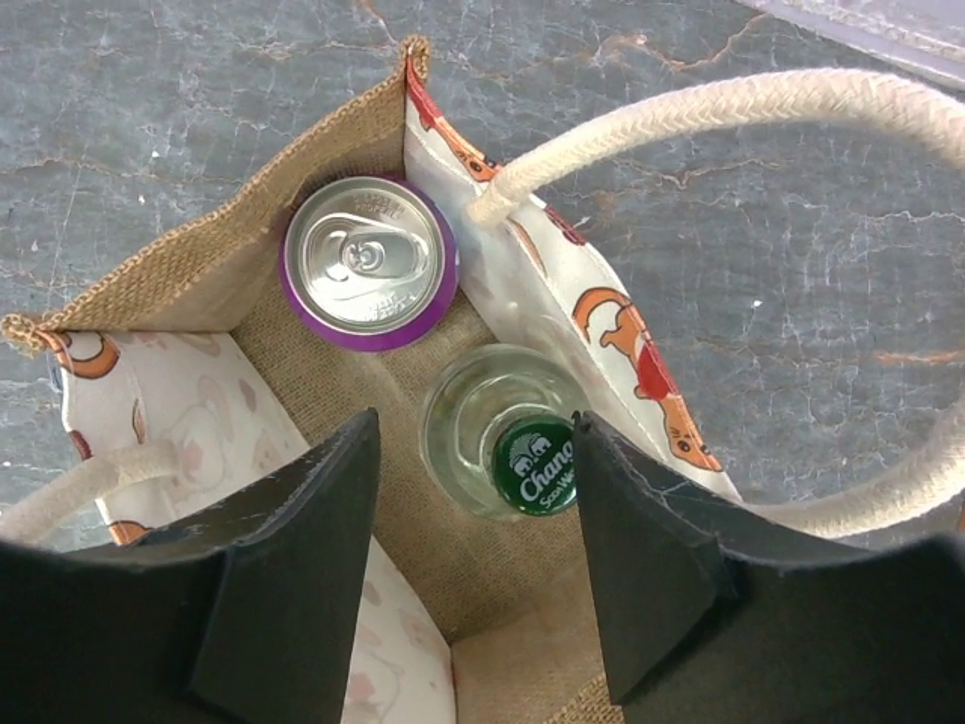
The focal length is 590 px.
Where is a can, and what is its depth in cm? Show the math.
Pixel: (370, 255)
Endpoints: (279, 263), (457, 263)
Apparent size = 457 − 279 = 178 px
Real size ≈ 6.1 cm
Distance = focal length × real size / apparent size = 590 × 6.1 / 178 = 20.2 cm
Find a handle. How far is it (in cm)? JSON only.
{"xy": [893, 104], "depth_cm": 9.1}
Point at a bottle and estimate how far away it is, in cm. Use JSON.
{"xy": [498, 411], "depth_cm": 18.0}
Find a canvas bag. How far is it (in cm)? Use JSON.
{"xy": [202, 278], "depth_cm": 18.4}
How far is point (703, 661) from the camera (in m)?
0.067
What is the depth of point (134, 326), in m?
0.185
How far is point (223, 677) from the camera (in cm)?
6.5
